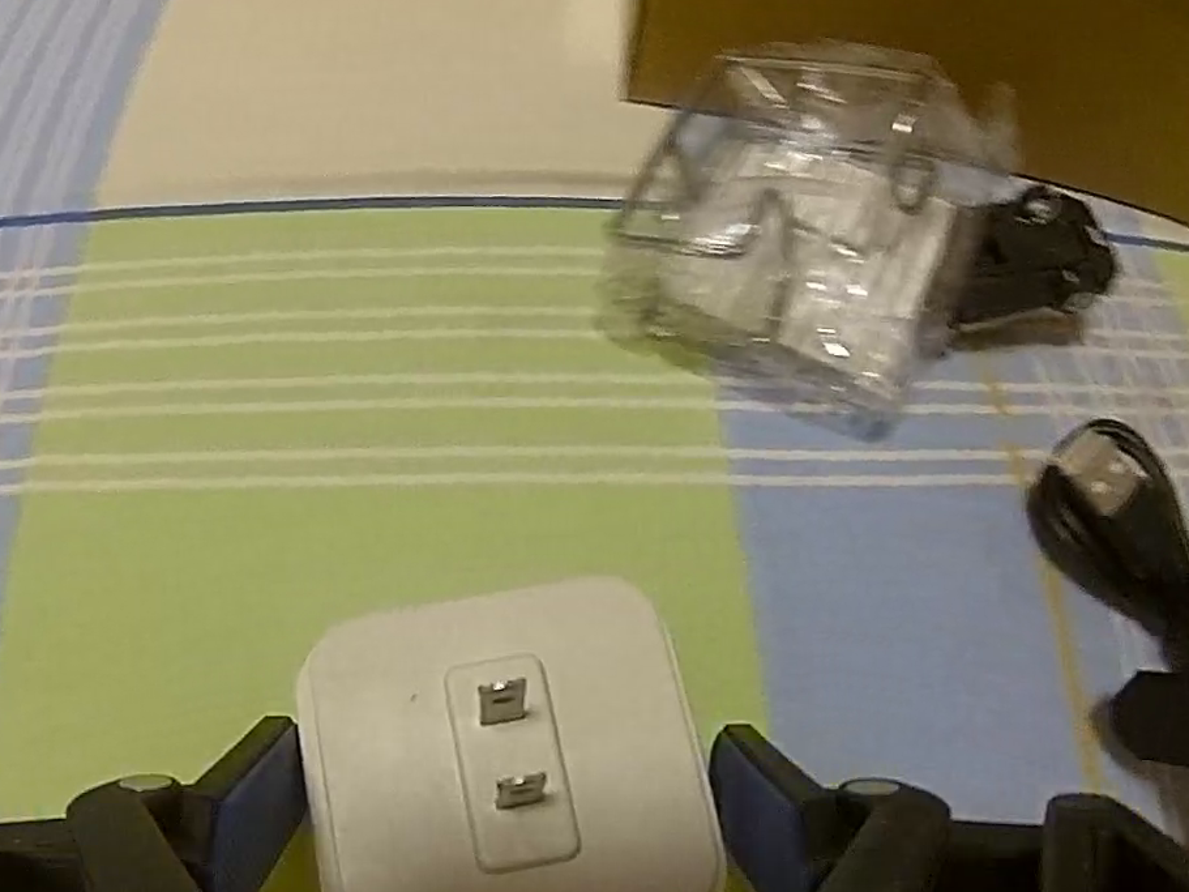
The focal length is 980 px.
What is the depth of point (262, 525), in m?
0.185
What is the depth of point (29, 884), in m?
0.086
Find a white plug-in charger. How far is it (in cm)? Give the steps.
Location: (504, 762)
Opposite edges: (313, 820), (700, 752)
Apparent span = sqrt((700 - 313)^2 + (820 - 752)^2) = 393 px
Physical span: about 5.5 cm
Depth = focal length * physical span / apparent span = 980 * 5.5 / 393 = 13.7 cm
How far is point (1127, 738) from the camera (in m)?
0.166
